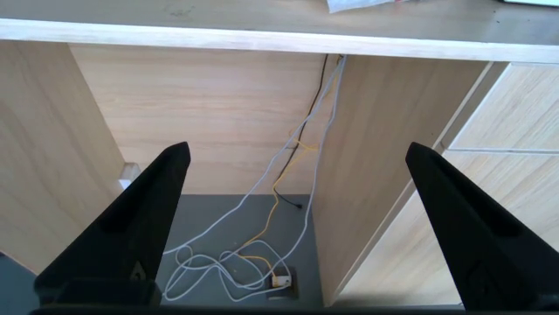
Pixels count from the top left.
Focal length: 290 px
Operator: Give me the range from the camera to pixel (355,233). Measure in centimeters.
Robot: 72 centimeters
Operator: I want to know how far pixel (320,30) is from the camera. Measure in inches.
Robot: 10 inches
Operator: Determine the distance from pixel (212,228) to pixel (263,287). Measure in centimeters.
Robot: 31 centimeters
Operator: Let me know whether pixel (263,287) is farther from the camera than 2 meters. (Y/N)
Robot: N
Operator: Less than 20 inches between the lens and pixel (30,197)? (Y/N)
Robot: N
